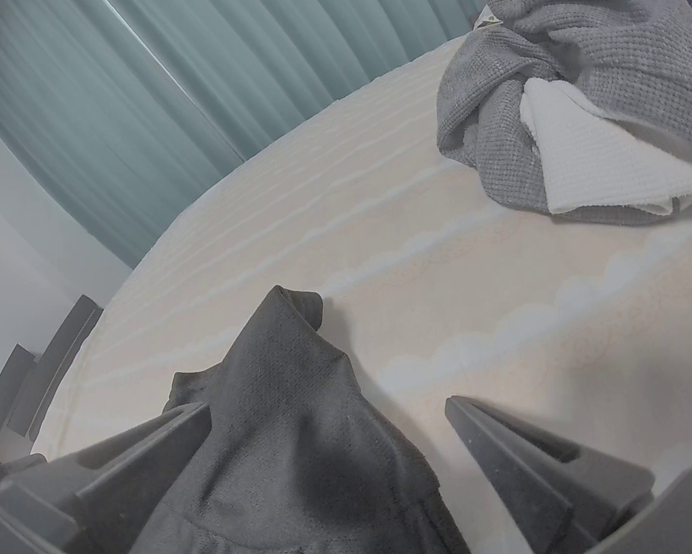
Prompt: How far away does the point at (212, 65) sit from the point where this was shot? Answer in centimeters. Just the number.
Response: 91.4

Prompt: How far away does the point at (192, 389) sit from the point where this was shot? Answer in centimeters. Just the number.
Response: 14.3

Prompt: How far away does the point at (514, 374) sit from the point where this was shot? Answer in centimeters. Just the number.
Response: 8.8

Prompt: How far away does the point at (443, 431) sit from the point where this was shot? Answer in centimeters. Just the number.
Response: 8.8

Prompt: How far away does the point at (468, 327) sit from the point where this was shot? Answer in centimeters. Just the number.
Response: 11.1

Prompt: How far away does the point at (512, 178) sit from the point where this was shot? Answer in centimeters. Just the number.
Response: 12.8

